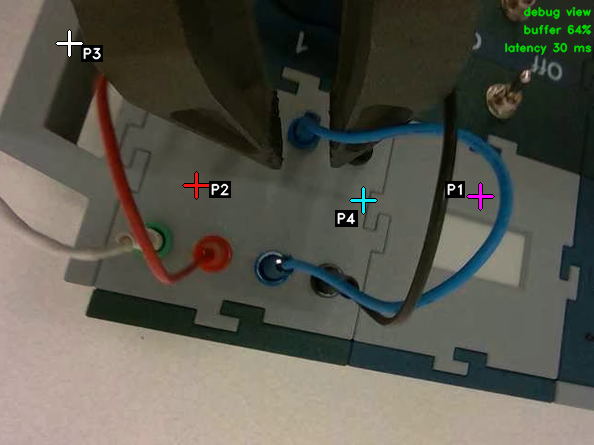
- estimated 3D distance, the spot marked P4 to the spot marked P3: 12.9 cm
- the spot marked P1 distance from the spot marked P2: 12.4 cm
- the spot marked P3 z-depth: 15.6 cm
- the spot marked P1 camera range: 17.5 cm
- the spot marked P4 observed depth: 16.5 cm
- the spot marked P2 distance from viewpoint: 15.6 cm
